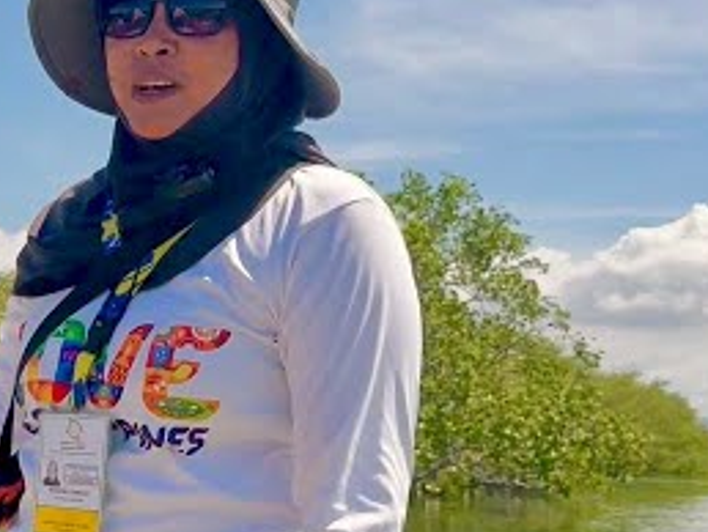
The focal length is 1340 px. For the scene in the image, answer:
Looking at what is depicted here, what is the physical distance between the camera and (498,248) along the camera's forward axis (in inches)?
943

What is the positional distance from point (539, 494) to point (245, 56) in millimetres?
28581

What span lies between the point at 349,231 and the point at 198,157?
214 millimetres

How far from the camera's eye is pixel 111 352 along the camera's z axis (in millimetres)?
1255

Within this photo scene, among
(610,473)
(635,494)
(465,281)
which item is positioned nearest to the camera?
(465,281)

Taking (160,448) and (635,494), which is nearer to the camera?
(160,448)

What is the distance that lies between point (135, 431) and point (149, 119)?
33 centimetres

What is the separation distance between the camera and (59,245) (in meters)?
1.43

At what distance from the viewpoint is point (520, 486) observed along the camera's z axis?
89.7 ft

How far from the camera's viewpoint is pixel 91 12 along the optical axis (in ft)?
5.00

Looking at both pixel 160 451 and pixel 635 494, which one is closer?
pixel 160 451

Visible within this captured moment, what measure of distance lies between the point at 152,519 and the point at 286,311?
230 mm

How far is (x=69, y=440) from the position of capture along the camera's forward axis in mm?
1269

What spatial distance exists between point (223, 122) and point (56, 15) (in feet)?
1.05

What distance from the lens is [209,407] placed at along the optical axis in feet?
3.93

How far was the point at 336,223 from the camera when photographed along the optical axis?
1.20 metres

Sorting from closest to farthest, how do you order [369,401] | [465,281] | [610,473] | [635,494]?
1. [369,401]
2. [465,281]
3. [610,473]
4. [635,494]

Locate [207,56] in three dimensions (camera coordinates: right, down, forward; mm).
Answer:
(-146, -210, 1331)

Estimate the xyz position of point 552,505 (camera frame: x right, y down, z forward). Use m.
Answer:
(4.12, 5.04, 29.19)

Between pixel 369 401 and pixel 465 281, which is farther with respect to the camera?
pixel 465 281

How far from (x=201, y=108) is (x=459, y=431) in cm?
2419

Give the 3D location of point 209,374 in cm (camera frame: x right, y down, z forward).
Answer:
(-13, 10, 120)

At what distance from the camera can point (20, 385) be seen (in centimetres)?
138
